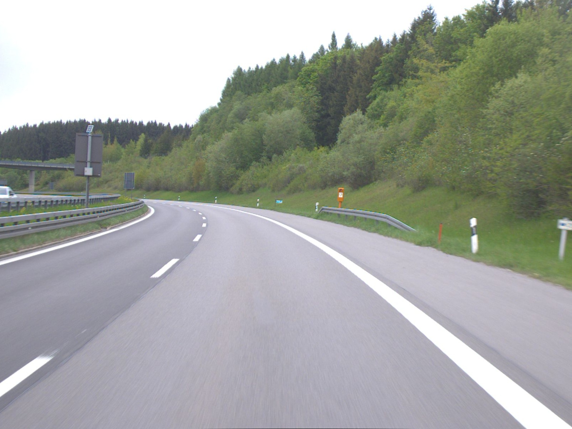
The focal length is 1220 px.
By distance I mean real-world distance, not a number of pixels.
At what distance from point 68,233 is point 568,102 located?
2051 centimetres

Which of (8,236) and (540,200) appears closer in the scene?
(8,236)

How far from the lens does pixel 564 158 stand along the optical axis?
3921cm

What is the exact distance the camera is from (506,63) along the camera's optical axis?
69098mm

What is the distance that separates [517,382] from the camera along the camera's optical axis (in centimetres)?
997

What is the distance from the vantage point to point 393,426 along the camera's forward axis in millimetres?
8011

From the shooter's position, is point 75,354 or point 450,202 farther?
point 450,202

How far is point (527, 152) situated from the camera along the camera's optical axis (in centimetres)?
4946

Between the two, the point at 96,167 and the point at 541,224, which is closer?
the point at 541,224

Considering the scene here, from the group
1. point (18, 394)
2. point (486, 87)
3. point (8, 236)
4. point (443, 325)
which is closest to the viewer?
point (18, 394)

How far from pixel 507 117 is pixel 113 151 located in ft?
68.7

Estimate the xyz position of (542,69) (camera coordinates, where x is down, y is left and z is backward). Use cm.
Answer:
(-766, -1365, -6507)

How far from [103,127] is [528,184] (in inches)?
1052

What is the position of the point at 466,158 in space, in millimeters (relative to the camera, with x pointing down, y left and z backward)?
(-3293, -10650, -72300)

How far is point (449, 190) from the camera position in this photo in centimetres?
7876

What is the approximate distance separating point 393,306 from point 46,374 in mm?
7218

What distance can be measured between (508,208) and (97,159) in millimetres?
22959

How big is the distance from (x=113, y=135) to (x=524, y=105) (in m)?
21.6

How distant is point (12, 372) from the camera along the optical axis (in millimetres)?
10575

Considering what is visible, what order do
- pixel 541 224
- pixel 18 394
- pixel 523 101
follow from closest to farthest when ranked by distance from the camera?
pixel 18 394
pixel 541 224
pixel 523 101

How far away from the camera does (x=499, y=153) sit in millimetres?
60762

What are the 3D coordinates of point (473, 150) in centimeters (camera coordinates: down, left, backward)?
(-380, -1121, -7314)

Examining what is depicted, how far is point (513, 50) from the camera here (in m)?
69.7
